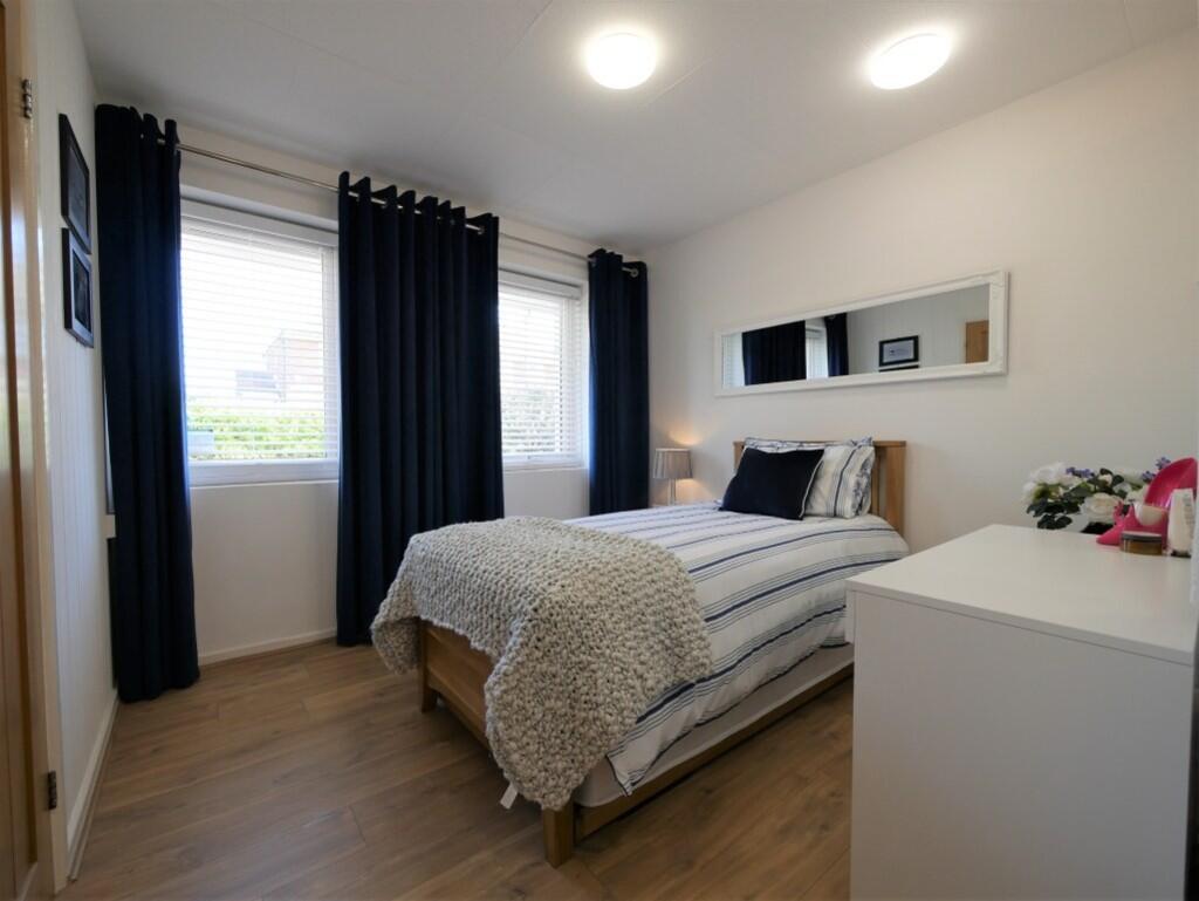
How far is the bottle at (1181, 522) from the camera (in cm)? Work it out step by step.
Edges: (1183, 488), (1180, 556)
True span ≈ 15.2 cm
Span in the image = √((1183 − 1180)² + (556 − 488)²) = 68 px
Focal length ≈ 490 px
Distance from the camera = focal length × true span ÷ span in the image = 490 × 15.2 ÷ 68 = 109.5 cm
